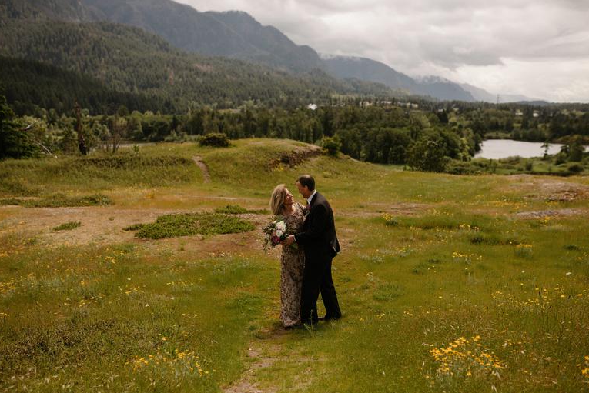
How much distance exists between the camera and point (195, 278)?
1624 cm

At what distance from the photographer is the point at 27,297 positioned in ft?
45.0

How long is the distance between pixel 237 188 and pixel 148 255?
2800 centimetres

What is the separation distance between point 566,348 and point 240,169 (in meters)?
47.2

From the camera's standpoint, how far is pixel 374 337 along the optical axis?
10.2 m

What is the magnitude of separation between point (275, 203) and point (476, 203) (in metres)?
30.0

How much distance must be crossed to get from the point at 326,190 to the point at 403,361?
38.3 metres

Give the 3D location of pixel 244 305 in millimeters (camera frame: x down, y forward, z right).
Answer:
(3961, 13841, -1810)

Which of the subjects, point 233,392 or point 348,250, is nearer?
point 233,392

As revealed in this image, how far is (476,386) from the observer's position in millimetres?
6776

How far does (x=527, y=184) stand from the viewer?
42386 mm

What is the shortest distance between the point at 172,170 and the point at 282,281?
42263mm

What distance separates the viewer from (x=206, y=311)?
12834 millimetres

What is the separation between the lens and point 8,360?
27.5 ft

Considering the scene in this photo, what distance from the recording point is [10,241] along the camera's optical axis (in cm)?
2218

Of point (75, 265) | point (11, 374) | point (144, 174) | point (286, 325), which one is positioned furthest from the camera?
point (144, 174)

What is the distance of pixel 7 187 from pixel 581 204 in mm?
55697

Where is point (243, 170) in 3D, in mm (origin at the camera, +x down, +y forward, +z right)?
(-3588, 52575, -6967)

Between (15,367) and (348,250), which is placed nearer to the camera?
(15,367)

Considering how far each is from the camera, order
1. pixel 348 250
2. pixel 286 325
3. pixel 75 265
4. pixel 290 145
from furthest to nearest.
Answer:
pixel 290 145 > pixel 348 250 > pixel 75 265 > pixel 286 325

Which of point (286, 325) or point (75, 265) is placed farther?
point (75, 265)

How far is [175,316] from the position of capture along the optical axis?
1170 centimetres

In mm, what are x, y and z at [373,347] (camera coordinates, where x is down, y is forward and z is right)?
(3799, 9588, 1978)
